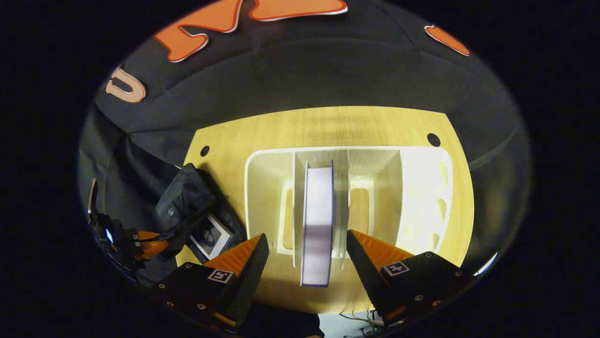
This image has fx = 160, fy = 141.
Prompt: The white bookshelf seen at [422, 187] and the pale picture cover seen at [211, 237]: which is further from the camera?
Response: The pale picture cover.

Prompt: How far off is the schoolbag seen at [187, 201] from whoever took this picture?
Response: About 36.2 centimetres.

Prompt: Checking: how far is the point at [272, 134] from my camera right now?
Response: About 47.4 centimetres.

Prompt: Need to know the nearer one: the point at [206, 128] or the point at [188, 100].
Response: The point at [188, 100].

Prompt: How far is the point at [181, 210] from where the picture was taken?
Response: About 35.3 centimetres.

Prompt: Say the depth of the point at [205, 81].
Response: About 27.2 centimetres.

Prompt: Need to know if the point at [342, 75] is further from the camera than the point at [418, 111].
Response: No.

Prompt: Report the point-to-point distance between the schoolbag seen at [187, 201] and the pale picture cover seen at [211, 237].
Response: About 14.2 centimetres.

